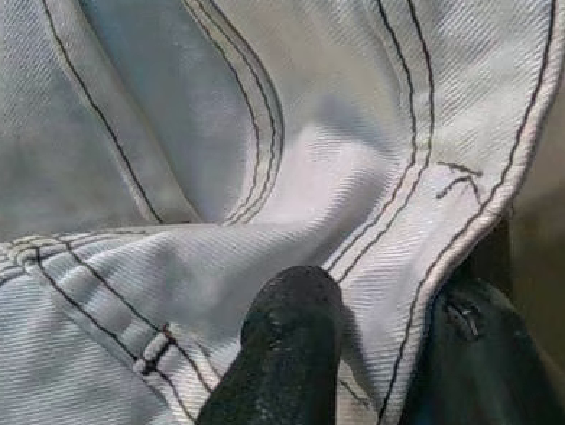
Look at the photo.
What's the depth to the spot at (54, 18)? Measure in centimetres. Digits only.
13.0
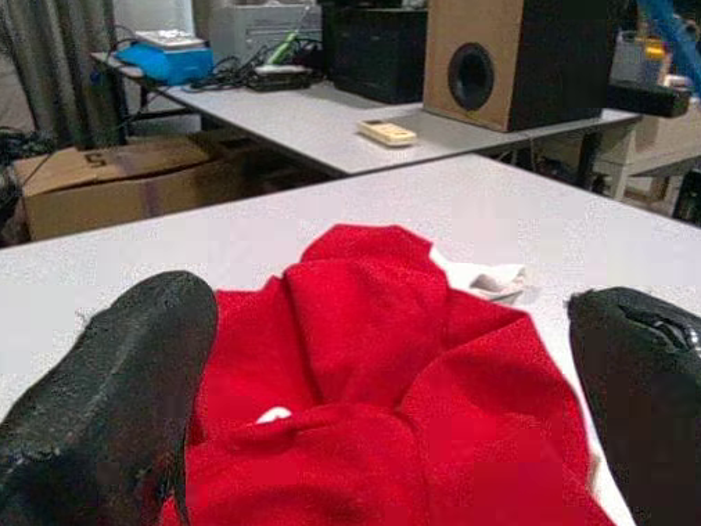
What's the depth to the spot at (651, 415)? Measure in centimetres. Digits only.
7.5
